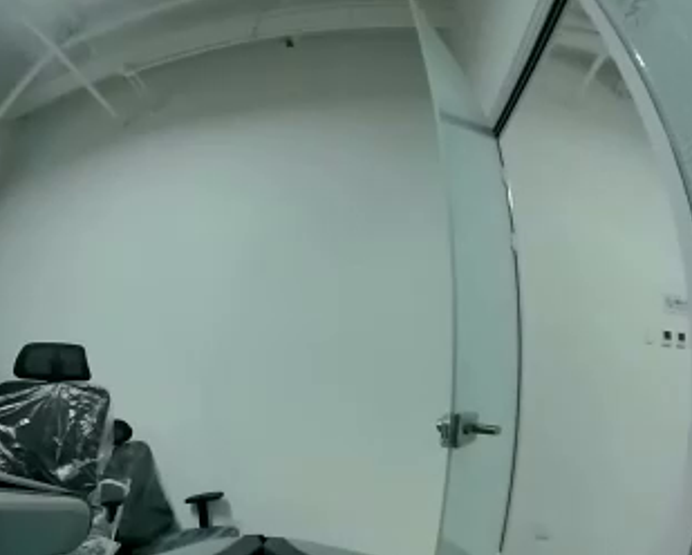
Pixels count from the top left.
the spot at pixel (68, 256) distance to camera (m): 1.75
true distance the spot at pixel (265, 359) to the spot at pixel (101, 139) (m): 1.98
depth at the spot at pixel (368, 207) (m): 1.82
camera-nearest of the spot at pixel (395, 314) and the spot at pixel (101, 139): spot at pixel (395, 314)
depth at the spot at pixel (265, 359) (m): 1.55
